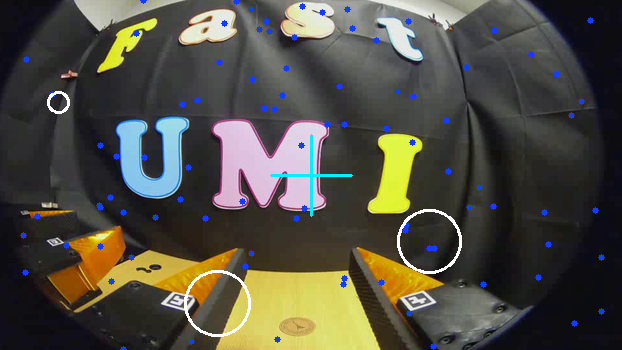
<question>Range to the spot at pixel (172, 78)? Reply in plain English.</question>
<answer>17.8 inches from the camera.</answer>
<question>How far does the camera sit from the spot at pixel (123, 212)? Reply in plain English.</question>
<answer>Estimated at 20.5 inches.</answer>
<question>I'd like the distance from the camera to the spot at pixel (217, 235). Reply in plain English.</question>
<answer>Somewhere near 23.1 inches.</answer>
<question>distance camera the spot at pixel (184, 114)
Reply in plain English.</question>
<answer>It's 18.9 inches away.</answer>
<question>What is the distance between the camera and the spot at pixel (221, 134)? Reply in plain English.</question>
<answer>Roughly 19.8 inches from the viewpoint.</answer>
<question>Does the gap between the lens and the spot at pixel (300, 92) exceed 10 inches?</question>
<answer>yes</answer>
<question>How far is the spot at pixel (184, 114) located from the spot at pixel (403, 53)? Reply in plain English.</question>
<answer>Looks like 28.1 inches.</answer>
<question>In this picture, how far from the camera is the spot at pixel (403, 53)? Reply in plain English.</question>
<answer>Maybe 20.1 inches.</answer>
